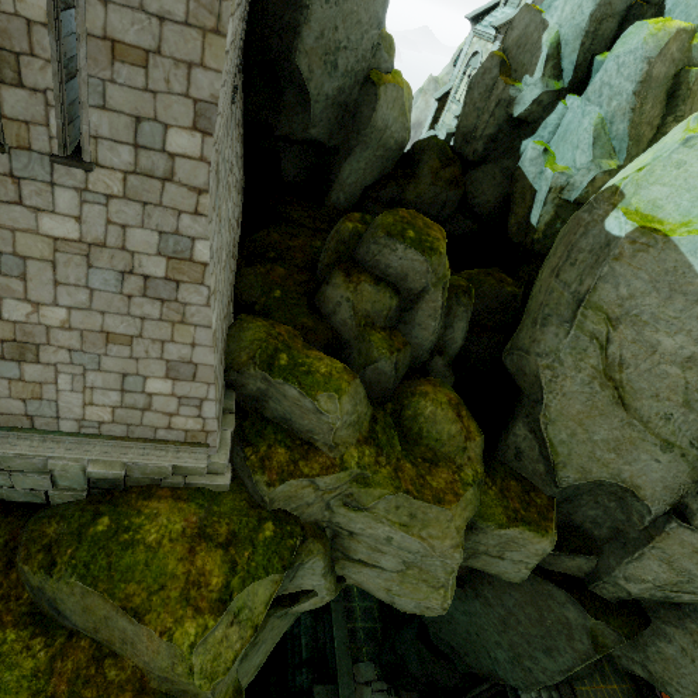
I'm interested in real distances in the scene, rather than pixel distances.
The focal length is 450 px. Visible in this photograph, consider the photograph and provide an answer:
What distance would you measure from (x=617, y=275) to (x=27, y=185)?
10034mm

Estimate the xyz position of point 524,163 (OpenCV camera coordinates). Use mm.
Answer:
(5947, -6380, 15486)

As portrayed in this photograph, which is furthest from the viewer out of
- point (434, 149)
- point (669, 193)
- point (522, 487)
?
point (434, 149)

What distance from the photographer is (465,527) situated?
9.75 m

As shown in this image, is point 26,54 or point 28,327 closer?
point 26,54

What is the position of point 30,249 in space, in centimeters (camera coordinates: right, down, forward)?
(-433, -135, 574)

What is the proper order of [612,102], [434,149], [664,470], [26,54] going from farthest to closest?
[434,149]
[612,102]
[664,470]
[26,54]

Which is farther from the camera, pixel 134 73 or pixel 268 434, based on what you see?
pixel 268 434

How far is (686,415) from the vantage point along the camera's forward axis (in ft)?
30.3

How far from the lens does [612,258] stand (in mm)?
9104

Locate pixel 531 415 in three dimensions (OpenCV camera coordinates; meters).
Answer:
(4.12, 1.49, 10.74)

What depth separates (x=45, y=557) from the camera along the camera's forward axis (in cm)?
714

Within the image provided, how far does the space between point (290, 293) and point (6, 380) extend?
262 inches

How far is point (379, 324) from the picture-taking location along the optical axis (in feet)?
35.9

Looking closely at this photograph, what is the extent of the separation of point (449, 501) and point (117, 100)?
29.3 feet

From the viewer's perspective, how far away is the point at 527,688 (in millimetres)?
13132

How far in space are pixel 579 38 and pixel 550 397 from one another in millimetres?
11622

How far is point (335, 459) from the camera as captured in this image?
920 cm

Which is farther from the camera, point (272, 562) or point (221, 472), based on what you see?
point (221, 472)

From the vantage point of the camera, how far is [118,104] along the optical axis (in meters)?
4.93

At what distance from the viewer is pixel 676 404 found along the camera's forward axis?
9.25 m

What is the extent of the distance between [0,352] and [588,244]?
434 inches

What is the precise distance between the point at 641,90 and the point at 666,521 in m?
11.4
